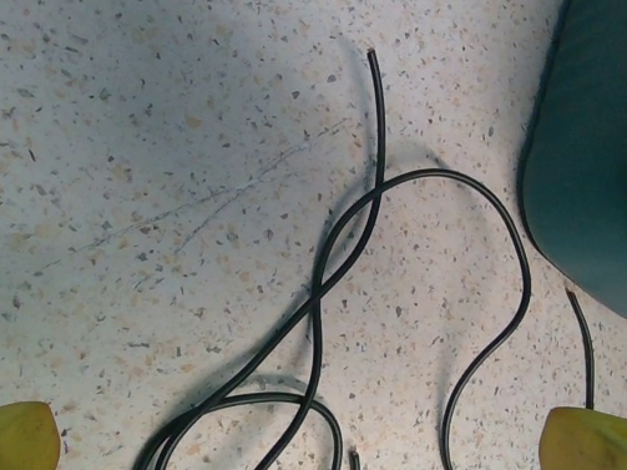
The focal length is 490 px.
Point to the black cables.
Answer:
(317, 322)

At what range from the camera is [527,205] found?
9.50 inches

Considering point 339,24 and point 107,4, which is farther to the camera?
point 339,24

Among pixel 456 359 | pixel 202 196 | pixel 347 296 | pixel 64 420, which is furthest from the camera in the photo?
pixel 456 359

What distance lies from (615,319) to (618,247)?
0.107 metres

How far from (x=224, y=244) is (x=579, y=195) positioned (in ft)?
0.510

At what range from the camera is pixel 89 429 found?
0.133m

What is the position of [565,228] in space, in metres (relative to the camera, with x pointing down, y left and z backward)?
(-0.003, -0.115, -0.226)

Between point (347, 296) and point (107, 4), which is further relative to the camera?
point (347, 296)

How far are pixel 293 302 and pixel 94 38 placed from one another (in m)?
0.106

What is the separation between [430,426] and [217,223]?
12.6 centimetres

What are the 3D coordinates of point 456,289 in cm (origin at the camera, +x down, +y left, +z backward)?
(2.5, -6.4, -22.0)

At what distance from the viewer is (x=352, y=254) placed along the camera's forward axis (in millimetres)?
187

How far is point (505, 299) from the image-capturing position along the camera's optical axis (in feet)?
0.783

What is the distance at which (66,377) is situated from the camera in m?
0.131

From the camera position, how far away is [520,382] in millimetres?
240

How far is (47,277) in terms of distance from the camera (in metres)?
0.131

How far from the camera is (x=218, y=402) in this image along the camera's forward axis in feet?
0.502
